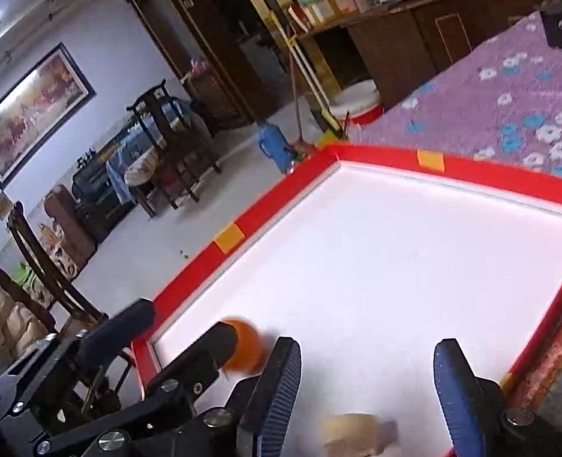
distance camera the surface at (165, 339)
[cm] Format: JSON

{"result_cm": 30.1}

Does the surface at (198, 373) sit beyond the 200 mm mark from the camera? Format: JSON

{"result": false}

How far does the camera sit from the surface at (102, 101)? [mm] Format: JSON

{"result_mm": 4462}

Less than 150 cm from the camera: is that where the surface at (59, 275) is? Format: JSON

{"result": true}

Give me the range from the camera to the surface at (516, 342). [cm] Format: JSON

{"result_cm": 14.0}

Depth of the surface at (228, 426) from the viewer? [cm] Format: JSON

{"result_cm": 7.7}

